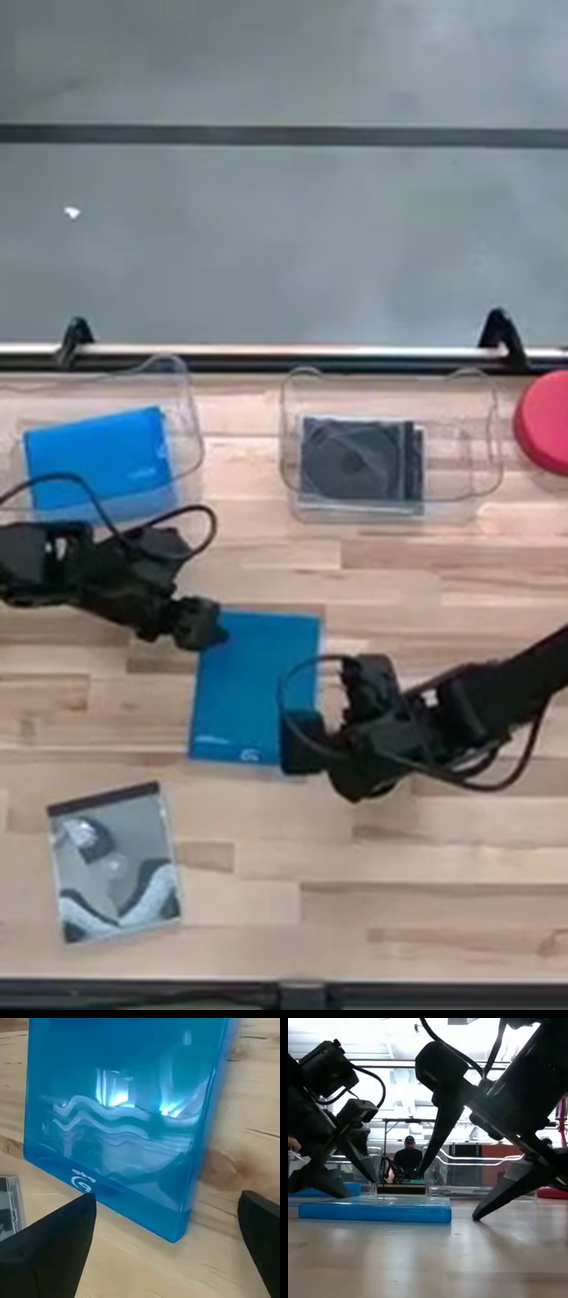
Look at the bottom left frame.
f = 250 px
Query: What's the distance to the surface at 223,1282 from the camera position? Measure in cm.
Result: 11.9 cm
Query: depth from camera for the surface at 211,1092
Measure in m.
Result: 0.109 m
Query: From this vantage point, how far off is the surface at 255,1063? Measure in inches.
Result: 3.9 in
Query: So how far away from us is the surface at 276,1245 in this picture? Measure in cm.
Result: 7.9 cm
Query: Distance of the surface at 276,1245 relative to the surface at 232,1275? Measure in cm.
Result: 4.6 cm
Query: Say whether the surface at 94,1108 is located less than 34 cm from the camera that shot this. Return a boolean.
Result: true
